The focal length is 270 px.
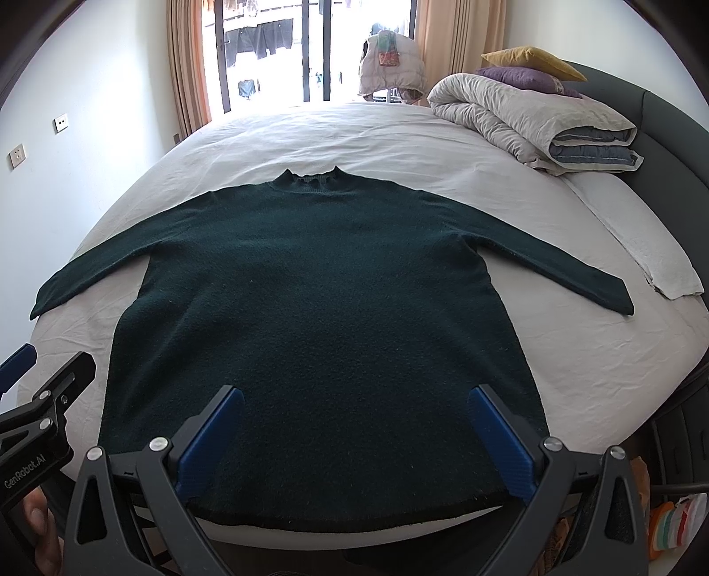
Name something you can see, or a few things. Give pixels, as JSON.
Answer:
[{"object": "pale padded vest", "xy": [390, 72]}, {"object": "white-sheeted bed", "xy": [590, 355]}]

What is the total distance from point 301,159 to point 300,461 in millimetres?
613

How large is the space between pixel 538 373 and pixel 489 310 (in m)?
0.10

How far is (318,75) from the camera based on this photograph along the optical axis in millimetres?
1772

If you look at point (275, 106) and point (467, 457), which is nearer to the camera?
point (467, 457)

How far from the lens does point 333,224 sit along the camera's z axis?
36.9 centimetres

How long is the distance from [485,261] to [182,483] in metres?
0.38

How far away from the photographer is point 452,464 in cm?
18.6

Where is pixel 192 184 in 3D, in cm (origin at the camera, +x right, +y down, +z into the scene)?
(-37.6, -27.8, 48.9)

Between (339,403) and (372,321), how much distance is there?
9.2 cm

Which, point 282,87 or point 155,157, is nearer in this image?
point 155,157

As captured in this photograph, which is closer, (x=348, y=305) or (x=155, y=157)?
(x=348, y=305)

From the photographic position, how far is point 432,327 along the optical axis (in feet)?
0.90

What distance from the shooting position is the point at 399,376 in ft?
0.78

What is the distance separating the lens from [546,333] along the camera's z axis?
282 millimetres

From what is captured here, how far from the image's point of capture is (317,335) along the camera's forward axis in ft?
0.85

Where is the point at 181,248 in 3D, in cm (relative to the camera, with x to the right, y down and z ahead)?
(-24.9, -8.2, 31.9)

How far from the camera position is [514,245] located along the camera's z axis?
1.259 feet
